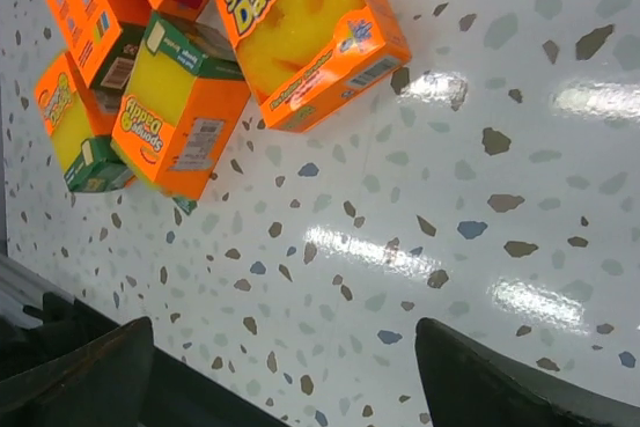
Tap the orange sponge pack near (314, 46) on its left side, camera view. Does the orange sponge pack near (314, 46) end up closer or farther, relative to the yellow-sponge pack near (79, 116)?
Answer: farther
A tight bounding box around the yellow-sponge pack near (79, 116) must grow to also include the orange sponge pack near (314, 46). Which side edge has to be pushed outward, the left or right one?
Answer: right
